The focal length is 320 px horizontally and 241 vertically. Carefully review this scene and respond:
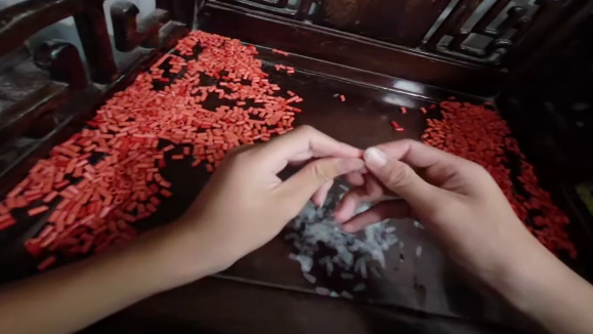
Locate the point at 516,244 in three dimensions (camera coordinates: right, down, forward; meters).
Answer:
(0.125, 0.054, 0.203)

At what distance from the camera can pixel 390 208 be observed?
271 mm

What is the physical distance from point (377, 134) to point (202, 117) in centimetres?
22.8

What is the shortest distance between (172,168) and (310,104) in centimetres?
20.9

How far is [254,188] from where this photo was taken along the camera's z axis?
212 mm

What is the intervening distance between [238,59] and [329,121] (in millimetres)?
190

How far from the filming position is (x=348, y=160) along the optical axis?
0.227m

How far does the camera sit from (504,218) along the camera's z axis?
0.209 metres

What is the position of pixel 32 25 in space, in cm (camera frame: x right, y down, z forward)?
(-18.2, -12.5, 19.6)

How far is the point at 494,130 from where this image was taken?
19.13 inches

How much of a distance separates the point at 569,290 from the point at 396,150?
12.7 centimetres

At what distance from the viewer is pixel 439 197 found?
0.691ft

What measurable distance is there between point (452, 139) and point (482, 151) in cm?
4.6

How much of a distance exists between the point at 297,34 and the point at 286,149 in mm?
365

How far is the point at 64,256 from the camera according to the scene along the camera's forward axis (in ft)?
0.905

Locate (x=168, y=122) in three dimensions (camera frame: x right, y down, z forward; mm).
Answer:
(-145, -67, 361)

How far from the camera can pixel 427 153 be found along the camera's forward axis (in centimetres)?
23.3

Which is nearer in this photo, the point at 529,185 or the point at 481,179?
the point at 481,179

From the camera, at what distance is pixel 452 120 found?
48.6cm
